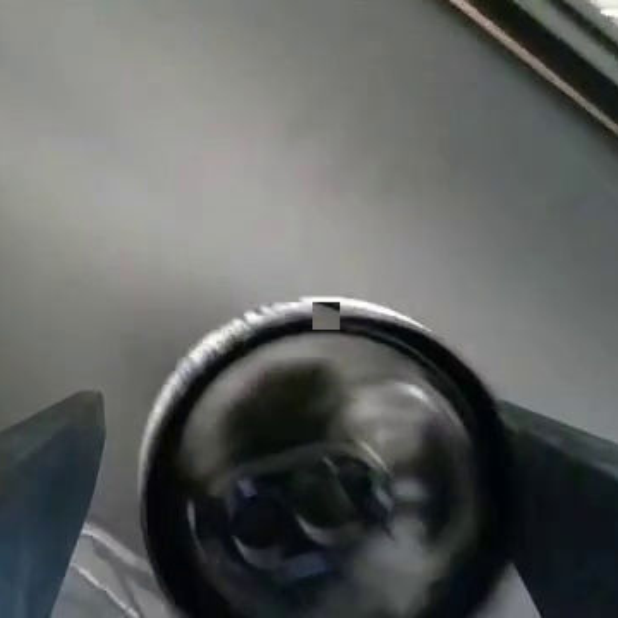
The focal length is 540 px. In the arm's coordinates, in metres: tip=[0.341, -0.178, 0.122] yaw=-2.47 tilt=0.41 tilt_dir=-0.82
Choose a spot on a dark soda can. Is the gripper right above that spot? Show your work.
Dark soda can: at (320, 450)
Where the gripper would land: (285, 404)
Gap right in the image ≈ 0.002 m
Gap up in the image ≈ -0.002 m
Image right, in the arm's axes = (cos(yaw), sin(yaw)) = (cos(-2.47), sin(-2.47)) = (-0.783, -0.622)
Image up, in the arm's axes = (-sin(yaw), cos(yaw)) = (0.622, -0.783)
Move = gap right · image right + gap up · image up = 0.002 · (-0.783, -0.622) + (-0.002) · (0.622, -0.783) = (-0.003, 0.000) m
Target = tip + move = (0.341, -0.178) + (-0.003, 0.000) = (0.338, -0.178) m
Distance to move = √((-0.003)² + 0.000²) = 0.003 m
Lined up (within 0.02 m)? 0.003 < 0.02, so yes
